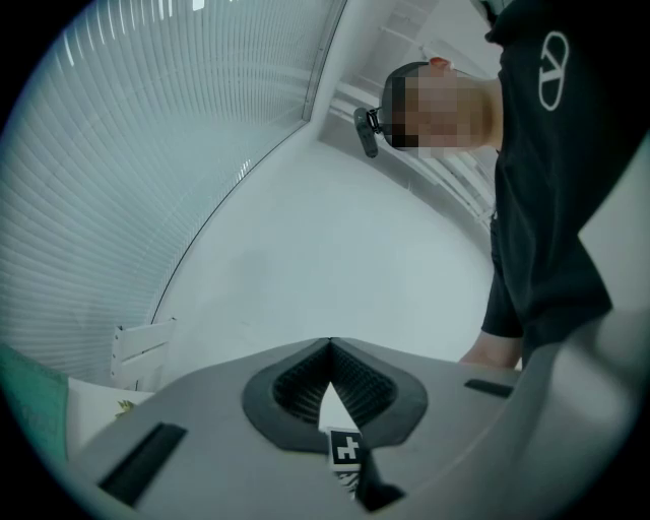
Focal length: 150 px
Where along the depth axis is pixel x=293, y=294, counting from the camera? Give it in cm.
83.0
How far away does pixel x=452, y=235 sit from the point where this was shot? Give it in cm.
141.5
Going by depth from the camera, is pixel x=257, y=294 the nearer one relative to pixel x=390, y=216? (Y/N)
Y
